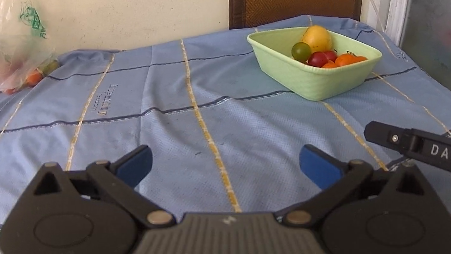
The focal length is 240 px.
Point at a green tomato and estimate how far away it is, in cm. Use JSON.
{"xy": [300, 51], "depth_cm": 30.4}
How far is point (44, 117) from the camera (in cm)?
25.6
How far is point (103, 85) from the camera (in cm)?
34.0
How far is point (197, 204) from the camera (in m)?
0.167
